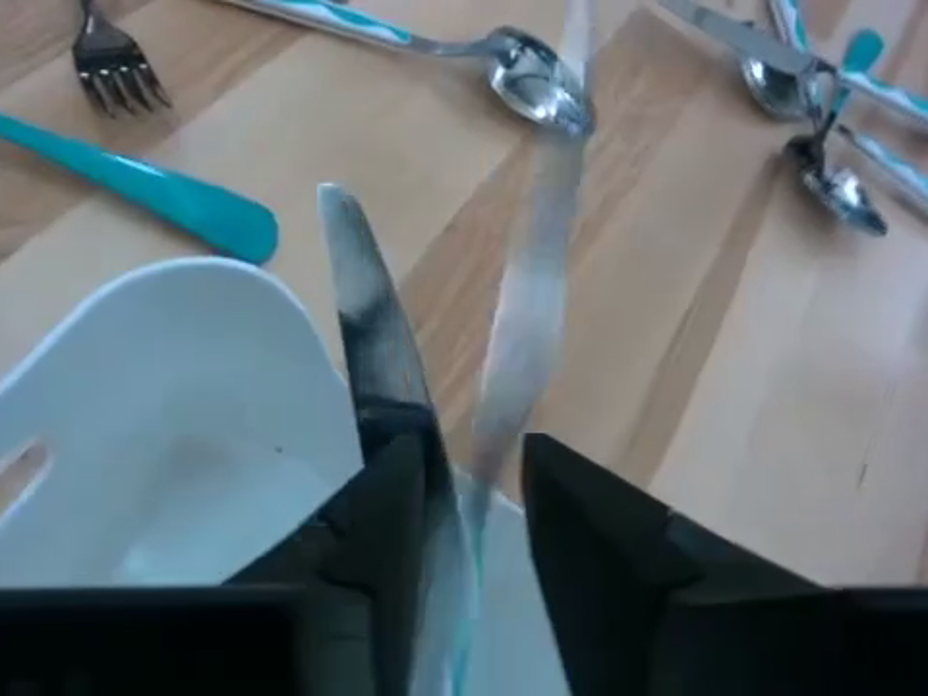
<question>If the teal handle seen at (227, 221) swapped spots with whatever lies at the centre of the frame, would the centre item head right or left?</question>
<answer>left</answer>
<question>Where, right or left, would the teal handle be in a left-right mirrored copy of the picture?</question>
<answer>right</answer>
